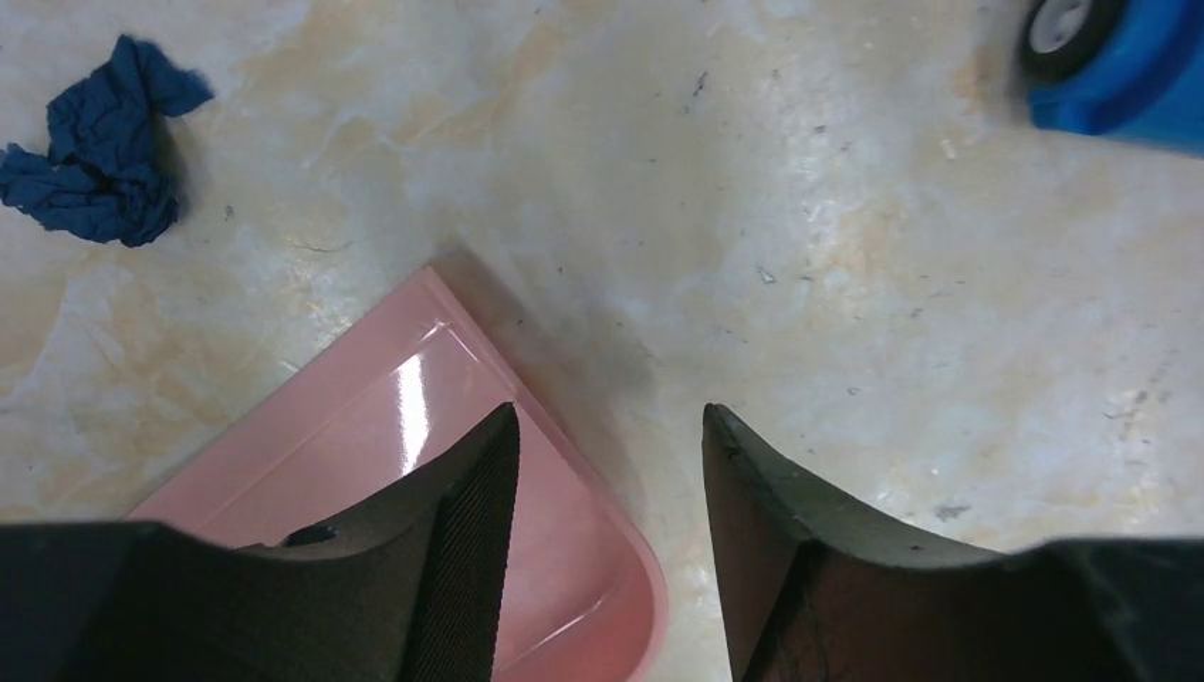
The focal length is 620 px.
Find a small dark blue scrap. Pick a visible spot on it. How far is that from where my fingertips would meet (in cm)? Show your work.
Where the fingertips would meet: at (612, 421), depth ≈ 14.9 cm
Small dark blue scrap: at (94, 191), depth ≈ 13.5 cm
Forward = object depth - fingertip depth = 13.5 - 14.9 = -1.4 cm
Right of the fingertips ≈ -11.5 cm
Down from the fingertips ≈ -5.3 cm
Total distance = √(forward² + right² + down²) = √((-1.4)² + (-11.5)² + (-5.3)²) = 12.7 cm
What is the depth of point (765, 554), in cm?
8.9
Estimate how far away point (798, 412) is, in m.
0.18
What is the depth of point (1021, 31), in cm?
15.3
